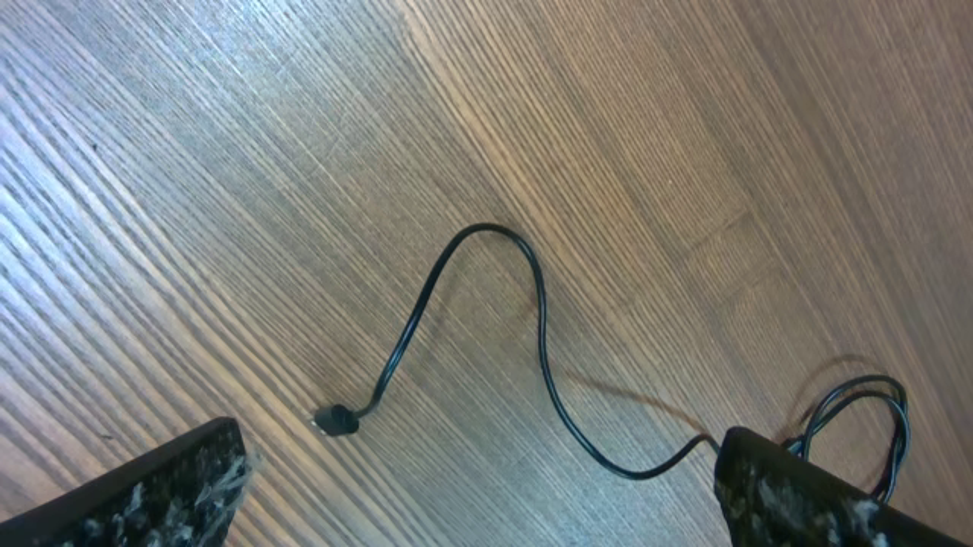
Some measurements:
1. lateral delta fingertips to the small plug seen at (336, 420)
6.8cm left.
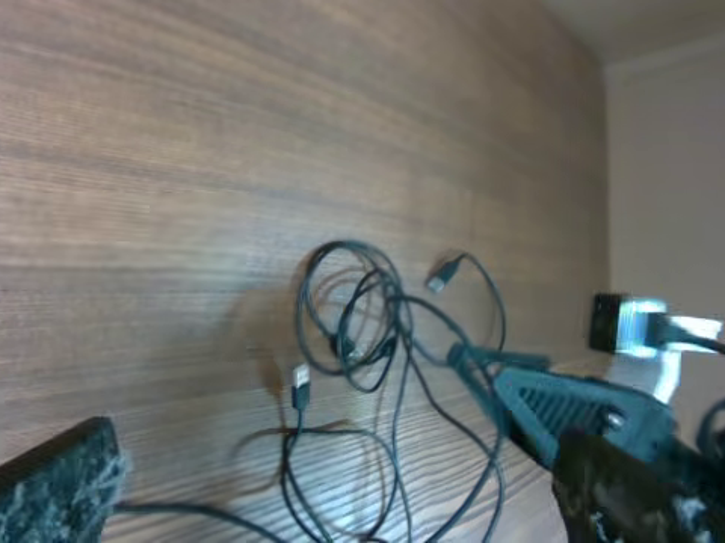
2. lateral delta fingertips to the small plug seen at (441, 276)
9.7cm right.
